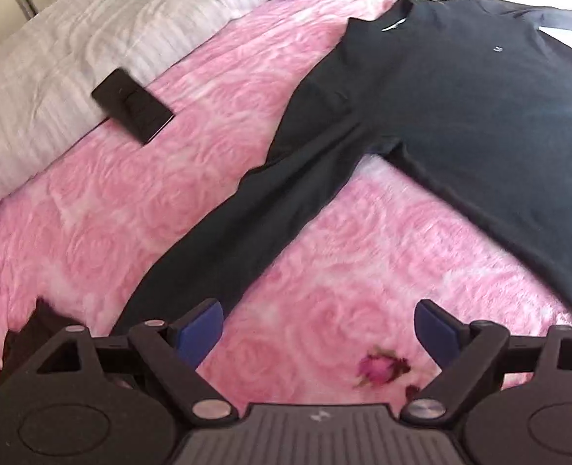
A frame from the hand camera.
### The spot at pixel (362, 21) and the spot at pixel (510, 293): which is further from the camera? Answer in a sentence.
Between the spot at pixel (362, 21) and the spot at pixel (510, 293), the object deeper in the scene is the spot at pixel (362, 21).

### Compute the depth of the spot at pixel (264, 230) in camera coordinates. Answer in a sentence.
The depth at the spot at pixel (264, 230) is 41.7 centimeters.

### what depth is the spot at pixel (332, 74) at
Answer in a sentence.
The range from the camera to the spot at pixel (332, 74) is 54.3 centimeters.

